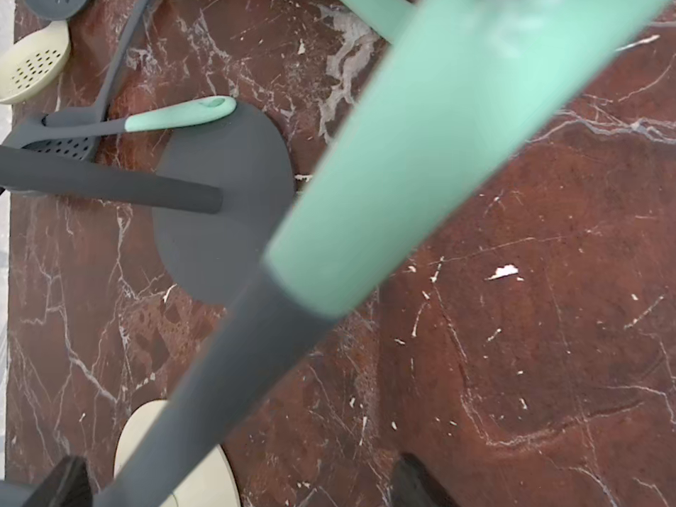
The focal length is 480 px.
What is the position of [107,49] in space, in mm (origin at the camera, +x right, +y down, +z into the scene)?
(-220, -182, 410)

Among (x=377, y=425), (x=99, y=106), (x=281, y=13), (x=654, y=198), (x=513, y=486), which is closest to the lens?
(x=654, y=198)

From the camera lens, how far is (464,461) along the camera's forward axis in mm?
262

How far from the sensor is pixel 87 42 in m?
0.427

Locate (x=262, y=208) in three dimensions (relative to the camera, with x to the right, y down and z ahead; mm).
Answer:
(-53, -29, 317)

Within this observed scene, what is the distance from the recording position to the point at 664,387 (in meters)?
0.226

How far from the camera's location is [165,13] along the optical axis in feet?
1.212

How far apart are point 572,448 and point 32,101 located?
1.839ft

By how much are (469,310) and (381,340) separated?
0.166ft

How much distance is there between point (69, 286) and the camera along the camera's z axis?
17.12 inches

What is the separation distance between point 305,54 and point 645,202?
194 millimetres

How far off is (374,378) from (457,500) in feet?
0.214

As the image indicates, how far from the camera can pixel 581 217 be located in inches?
9.35

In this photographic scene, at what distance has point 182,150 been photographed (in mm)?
353

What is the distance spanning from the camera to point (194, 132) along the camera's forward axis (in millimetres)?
347

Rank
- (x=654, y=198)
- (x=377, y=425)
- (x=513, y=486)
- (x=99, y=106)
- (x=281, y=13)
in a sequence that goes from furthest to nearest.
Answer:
(x=99, y=106) → (x=281, y=13) → (x=377, y=425) → (x=513, y=486) → (x=654, y=198)

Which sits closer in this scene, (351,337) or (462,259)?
(462,259)

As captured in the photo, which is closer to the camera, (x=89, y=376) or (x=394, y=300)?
(x=394, y=300)

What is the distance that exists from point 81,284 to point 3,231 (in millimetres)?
200

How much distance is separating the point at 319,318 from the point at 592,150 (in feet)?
0.668

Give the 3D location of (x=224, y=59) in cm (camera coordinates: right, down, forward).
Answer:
(-8.6, -13.6, 33.8)

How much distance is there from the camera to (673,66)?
0.221 m

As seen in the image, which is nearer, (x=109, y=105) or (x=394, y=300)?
(x=394, y=300)
